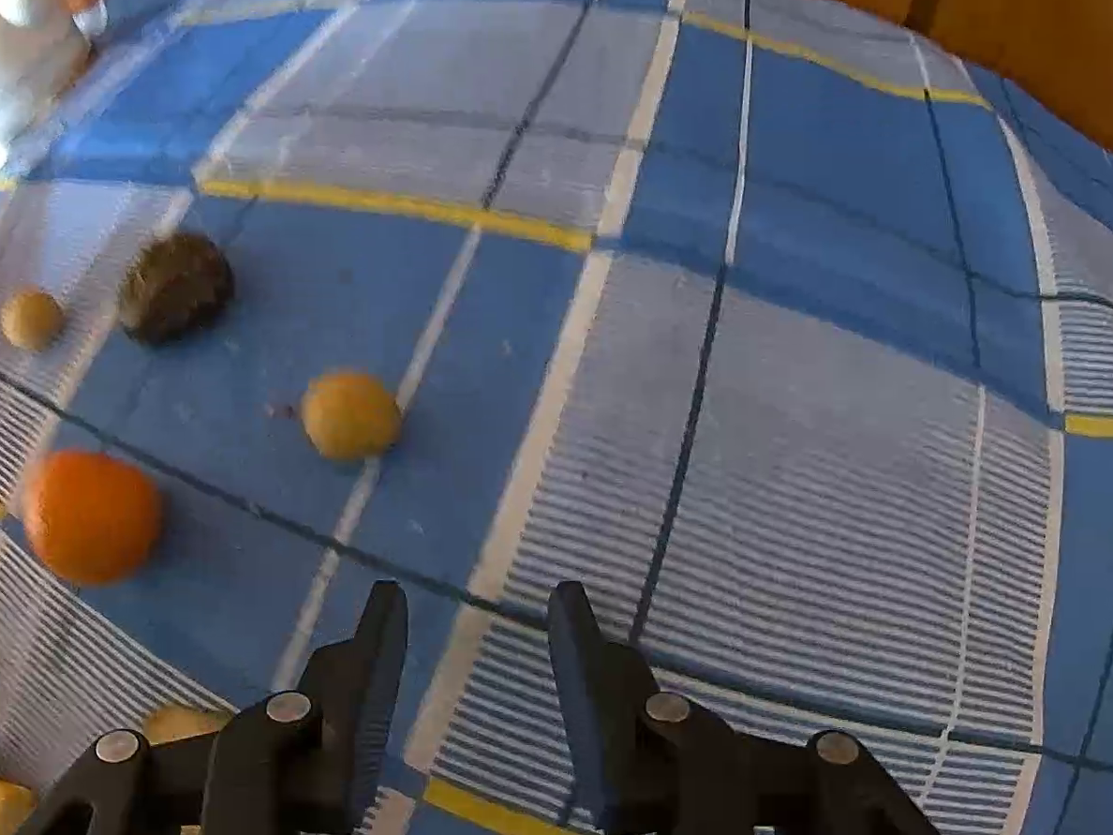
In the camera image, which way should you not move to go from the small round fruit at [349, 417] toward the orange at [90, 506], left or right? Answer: right
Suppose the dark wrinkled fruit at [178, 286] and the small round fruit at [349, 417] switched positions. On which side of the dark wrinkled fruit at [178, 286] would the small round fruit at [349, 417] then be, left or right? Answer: left
